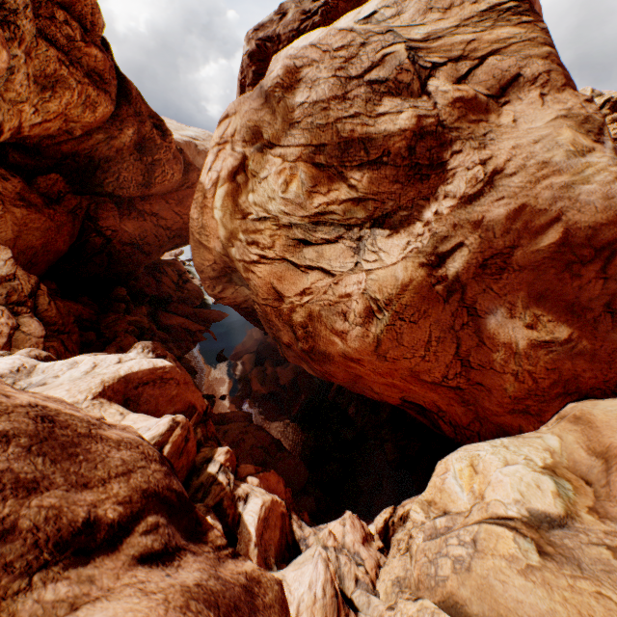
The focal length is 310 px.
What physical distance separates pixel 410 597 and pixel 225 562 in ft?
22.2

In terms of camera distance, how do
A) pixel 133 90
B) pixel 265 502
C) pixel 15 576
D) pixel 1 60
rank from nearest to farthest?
pixel 15 576, pixel 265 502, pixel 1 60, pixel 133 90

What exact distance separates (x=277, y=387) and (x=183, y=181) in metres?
25.7

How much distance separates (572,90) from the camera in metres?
15.0

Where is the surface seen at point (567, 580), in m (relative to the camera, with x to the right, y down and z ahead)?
(5.33, 5.60, 6.35)

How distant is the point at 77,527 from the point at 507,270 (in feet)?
51.1

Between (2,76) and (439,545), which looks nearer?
(439,545)

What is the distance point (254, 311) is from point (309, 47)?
16.8m

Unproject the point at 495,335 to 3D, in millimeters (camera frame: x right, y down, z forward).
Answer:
(8352, 1230, 13812)

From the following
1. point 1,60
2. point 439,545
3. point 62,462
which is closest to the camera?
point 62,462

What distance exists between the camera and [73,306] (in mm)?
31062

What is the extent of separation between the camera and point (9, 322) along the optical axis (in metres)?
16.8

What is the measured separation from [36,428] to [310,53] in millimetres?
20384

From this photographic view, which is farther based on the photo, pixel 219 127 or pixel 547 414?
pixel 219 127

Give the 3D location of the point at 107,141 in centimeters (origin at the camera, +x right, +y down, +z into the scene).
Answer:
(-1723, -1433, 2644)

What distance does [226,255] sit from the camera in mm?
19688

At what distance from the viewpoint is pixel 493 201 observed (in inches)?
524

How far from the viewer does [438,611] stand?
271 inches

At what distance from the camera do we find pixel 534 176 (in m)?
12.8

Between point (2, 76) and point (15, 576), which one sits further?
point (2, 76)

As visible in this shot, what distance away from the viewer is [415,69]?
15609 millimetres

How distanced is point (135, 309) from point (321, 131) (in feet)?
112

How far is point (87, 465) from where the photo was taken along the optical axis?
4074 mm
